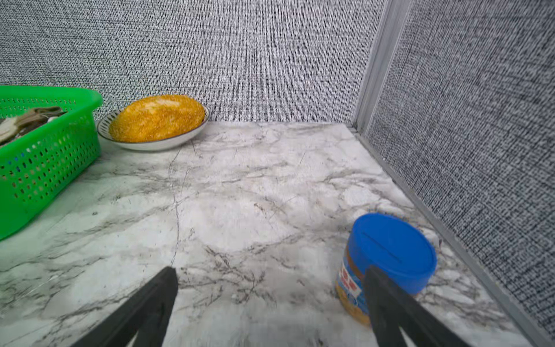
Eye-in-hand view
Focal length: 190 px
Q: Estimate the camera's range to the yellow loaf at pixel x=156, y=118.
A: 34.8 centimetres from the camera.
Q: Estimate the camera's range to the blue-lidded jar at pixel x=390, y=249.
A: 15.2 centimetres from the camera.
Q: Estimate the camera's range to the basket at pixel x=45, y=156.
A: 24.4 centimetres from the camera.
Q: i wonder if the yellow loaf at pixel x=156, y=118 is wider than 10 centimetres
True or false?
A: false
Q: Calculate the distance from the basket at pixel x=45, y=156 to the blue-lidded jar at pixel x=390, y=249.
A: Roughly 39.5 centimetres in a straight line.
